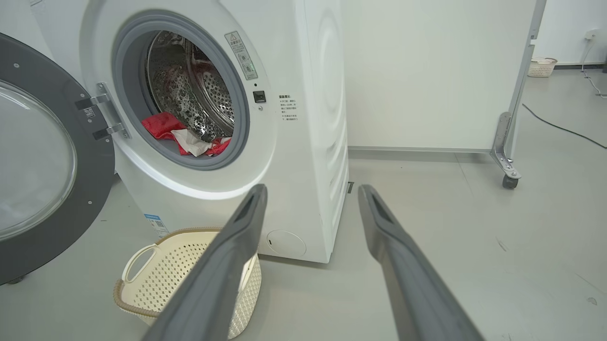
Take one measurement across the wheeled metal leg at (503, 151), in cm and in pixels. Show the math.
True span ≈ 23.2 cm
Edges: (499, 119), (509, 188)
Apparent span = sqrt((509 - 499)^2 + (188 - 119)^2) = 70 px
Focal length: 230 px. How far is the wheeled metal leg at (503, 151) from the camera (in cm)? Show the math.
Distance from the camera = focal length * true span / apparent span = 230 * 23.2 / 70 = 76.2 cm
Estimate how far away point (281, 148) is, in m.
0.430
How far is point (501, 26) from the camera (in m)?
0.632
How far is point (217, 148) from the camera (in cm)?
52.9
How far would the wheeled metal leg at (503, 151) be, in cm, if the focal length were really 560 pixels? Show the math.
Distance from the camera = focal length * true span / apparent span = 560 * 23.2 / 70 = 185.6 cm
